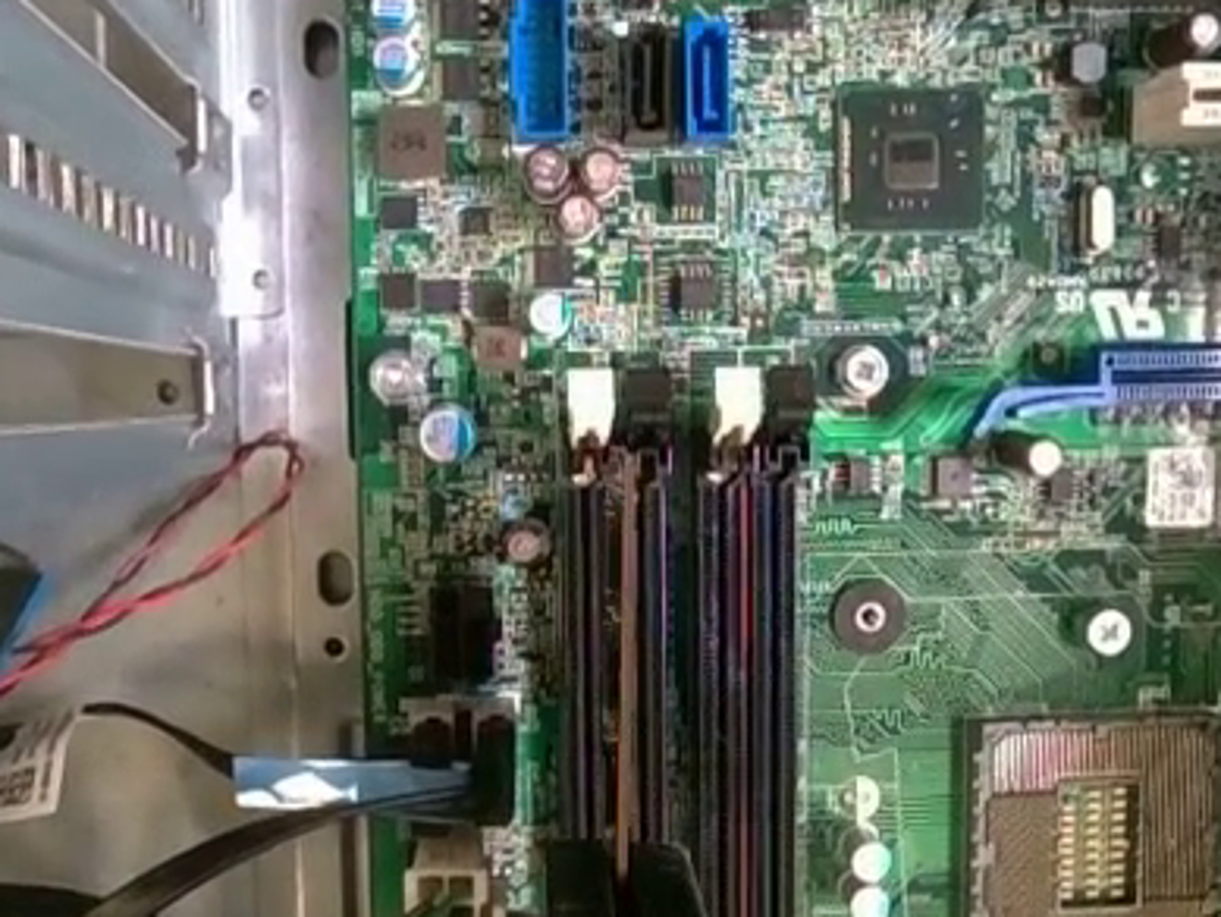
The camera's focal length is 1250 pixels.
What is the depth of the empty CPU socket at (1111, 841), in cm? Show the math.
Actual size ≈ 4.1 cm
Edges: (974, 841), (1219, 841)
Size in the image = 1219 - 974 = 245 px
Distance from the camera = focal length * actual size / size in the image = 1250 * 4.1 / 245 = 20.9 cm
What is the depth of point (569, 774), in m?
0.192
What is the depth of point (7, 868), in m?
0.207
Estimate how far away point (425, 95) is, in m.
0.189
